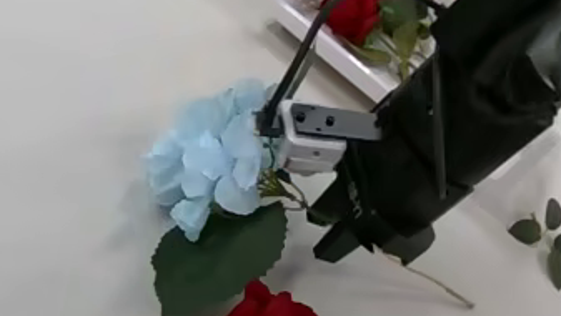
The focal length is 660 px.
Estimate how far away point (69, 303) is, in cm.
37.6
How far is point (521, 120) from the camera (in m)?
0.393
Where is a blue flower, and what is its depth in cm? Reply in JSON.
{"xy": [212, 160], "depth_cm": 42.8}
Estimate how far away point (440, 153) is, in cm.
39.7
